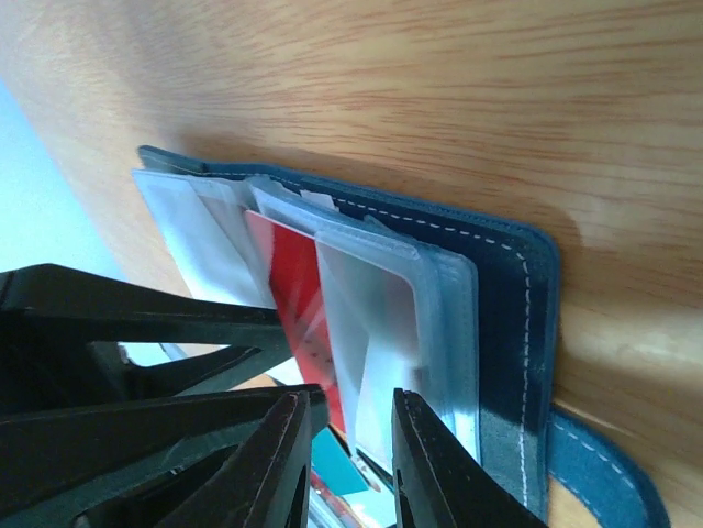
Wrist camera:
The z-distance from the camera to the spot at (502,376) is 8.1 cm.
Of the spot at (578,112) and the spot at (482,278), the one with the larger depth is the spot at (482,278).
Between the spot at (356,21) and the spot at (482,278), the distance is 4.7 cm.
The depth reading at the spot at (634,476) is 7.3 cm.
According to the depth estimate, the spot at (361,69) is 7.3 cm from the camera.
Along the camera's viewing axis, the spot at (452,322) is 8.0 cm out.
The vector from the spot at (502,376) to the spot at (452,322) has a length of 1.4 cm.
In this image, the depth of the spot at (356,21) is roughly 6.9 cm.
